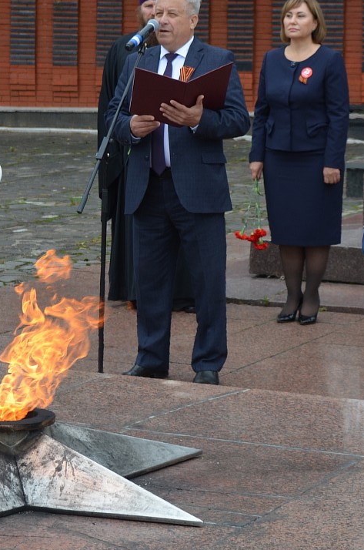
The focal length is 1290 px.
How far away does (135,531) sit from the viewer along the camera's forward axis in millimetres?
3990

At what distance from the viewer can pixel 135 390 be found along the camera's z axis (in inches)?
228

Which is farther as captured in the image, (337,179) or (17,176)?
(17,176)

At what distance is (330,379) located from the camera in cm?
648

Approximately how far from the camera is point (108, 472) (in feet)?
13.7

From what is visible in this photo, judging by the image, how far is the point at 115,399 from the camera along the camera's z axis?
222 inches

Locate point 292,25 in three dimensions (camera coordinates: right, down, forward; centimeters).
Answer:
(65, -147, 759)

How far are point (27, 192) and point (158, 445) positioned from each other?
1034 centimetres

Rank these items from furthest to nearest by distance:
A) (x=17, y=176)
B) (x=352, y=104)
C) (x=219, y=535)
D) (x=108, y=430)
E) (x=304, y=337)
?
(x=352, y=104)
(x=17, y=176)
(x=304, y=337)
(x=108, y=430)
(x=219, y=535)

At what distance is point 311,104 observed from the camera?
300 inches

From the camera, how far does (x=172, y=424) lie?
17.3 ft

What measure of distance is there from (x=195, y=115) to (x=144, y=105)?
0.26 meters

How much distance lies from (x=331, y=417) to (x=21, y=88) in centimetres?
1978

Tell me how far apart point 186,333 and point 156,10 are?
2171mm

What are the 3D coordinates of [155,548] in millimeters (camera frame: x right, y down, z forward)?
(-77, 799, 3835)

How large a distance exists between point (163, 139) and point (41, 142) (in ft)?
52.0

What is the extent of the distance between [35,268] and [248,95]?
14.0 m

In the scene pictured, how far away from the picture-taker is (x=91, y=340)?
24.2 ft

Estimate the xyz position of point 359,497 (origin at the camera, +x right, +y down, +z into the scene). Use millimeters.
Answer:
(581, 725, 4301)

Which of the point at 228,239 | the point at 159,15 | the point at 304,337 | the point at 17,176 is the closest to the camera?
the point at 159,15

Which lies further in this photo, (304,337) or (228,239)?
(228,239)

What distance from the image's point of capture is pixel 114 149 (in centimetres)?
797

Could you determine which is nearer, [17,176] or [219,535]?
[219,535]
